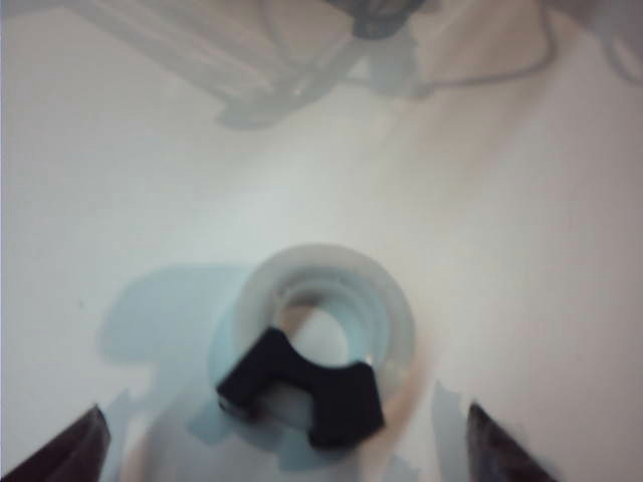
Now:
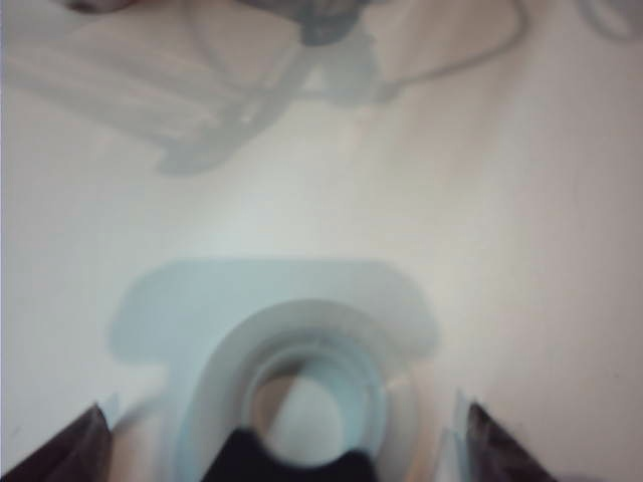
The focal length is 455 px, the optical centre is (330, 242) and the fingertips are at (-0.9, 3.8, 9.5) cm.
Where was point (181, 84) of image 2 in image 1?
[245, 52]
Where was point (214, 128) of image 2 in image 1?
[269, 94]
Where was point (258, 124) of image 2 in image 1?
[307, 97]
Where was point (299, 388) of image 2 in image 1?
[316, 317]
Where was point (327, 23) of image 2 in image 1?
[377, 21]
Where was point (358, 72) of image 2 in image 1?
[398, 69]
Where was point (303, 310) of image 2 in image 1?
[330, 253]
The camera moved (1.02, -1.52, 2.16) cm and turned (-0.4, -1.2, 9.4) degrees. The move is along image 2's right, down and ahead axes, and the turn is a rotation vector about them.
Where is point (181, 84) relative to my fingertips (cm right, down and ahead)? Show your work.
In image 1: (245, 52)
Lens distortion: small
With the camera's turn undone = (245, 52) rotated by (0.4, 1.2, -9.4) degrees = (225, 65)
Parallax in x = 225 - 181 = 44 px
Pixels from centre = 225 - 330 = -105 px
Depth = (focal length × move right - pixels from centre × move ahead) / parallax = (455 × 1.02 - (-105) × 2.16) / 44 = (464.1 - (-226.8)) / 44 = 690.9 / 44 = 15.7 cm
Right of the camera = (x - centre x) × depth / focal length = (181 - 330) × 15.7 / 455 = -5.1 cm
Down from the camera = (y - centre y) × depth / focal length = (84 - 242) × 15.7 / 455 = -5.5 cm
From the fingertips = (right, down, depth) - fingertips = (-5.1, -5.5, 15.7) - (-0.9, 3.8, 9.5) = (-4.2, -9.3, 6.2) cm
Would closing now pinch that exact spot? no
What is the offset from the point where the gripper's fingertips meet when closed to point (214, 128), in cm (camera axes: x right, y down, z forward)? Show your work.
In image 1: (269, 94)
Lens distortion: small
With the camera's turn undone = (269, 94) rotated by (0.4, 1.2, -9.4) degrees = (255, 102)
Parallax in x = 255 - 214 = 41 px
Pixels from centre = 255 - 330 = -75 px
Depth = (focal length × move right - pixels from centre × move ahead) / parallax = (455 × 1.02 - (-75) × 2.16) / 41 = (464.1 - (-162)) / 41 = 626.1 / 41 = 15.3 cm
Right of the camera = (x - centre x) × depth / focal length = (214 - 330) × 15.3 / 455 = -3.9 cm
Down from the camera = (y - centre y) × depth / focal length = (128 - 242) × 15.3 / 455 = -3.8 cm
From the fingertips = (right, down, depth) - fingertips = (-3.9, -3.8, 15.3) - (-0.9, 3.8, 9.5) = (-3.0, -7.6, 5.8) cm
Would closing now pinch that exact spot? no
